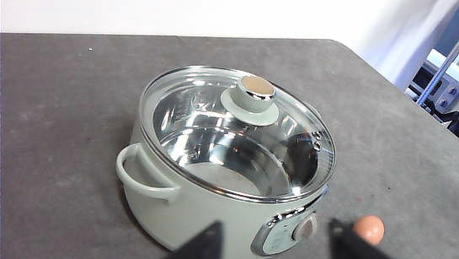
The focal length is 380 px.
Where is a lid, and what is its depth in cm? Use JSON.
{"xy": [285, 153], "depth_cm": 53.8}
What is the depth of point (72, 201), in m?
0.46
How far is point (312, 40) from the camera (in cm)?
110.7
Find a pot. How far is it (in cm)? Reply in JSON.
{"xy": [227, 149], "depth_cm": 56.5}
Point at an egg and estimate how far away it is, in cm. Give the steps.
Location: (369, 229)
Edge pixels: (358, 218), (383, 237)
Apparent span = √((383 - 358)² + (237 - 218)²) = 31 px
True span ≈ 4.3 cm
Distance = focal length · true span / apparent span = 380 · 4.3 / 31 = 52.7 cm
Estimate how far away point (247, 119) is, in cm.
40.9
